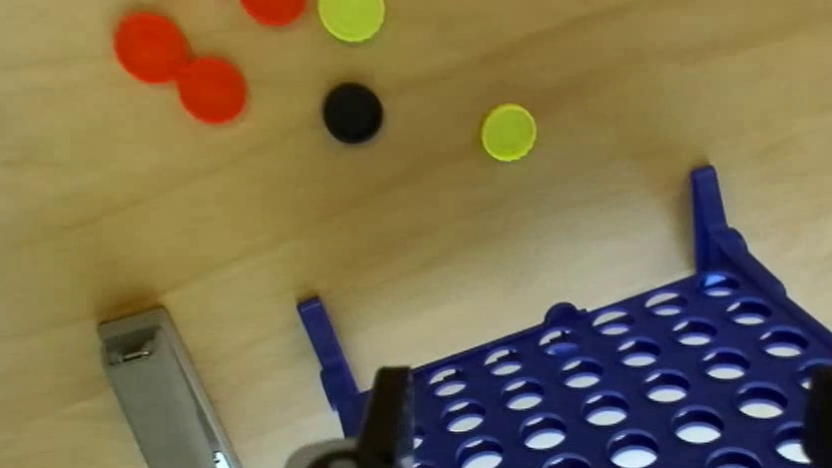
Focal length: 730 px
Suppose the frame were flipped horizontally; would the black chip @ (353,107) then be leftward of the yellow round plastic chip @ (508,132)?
No
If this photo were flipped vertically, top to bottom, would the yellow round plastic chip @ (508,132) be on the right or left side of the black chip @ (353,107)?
Right
